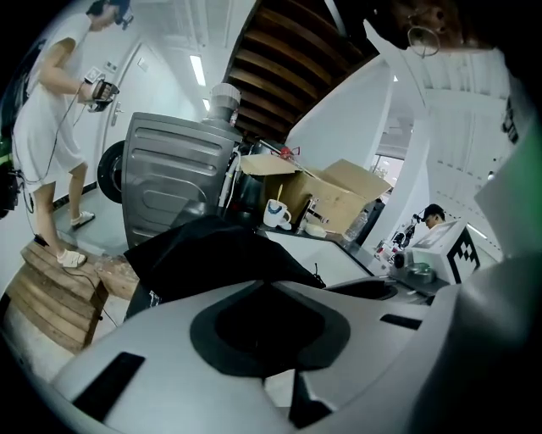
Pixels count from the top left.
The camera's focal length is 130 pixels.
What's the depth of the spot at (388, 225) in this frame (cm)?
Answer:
Close to 125.4 cm.
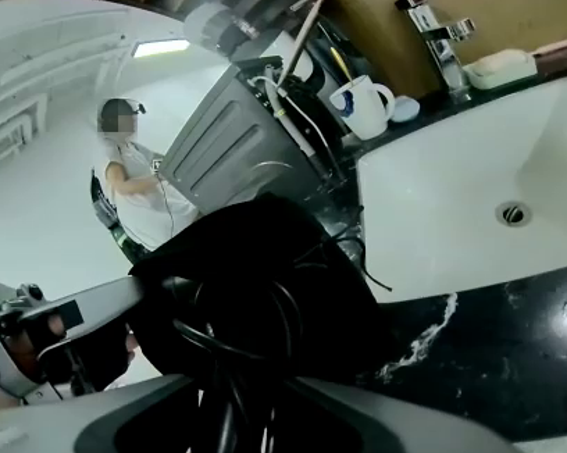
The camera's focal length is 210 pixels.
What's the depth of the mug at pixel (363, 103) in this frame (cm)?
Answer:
Close to 33.1 cm.
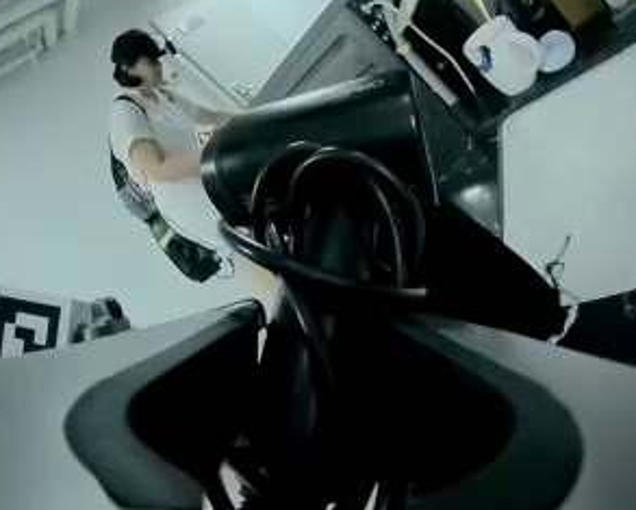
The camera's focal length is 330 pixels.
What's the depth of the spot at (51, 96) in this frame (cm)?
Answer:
Close to 159.8 cm.
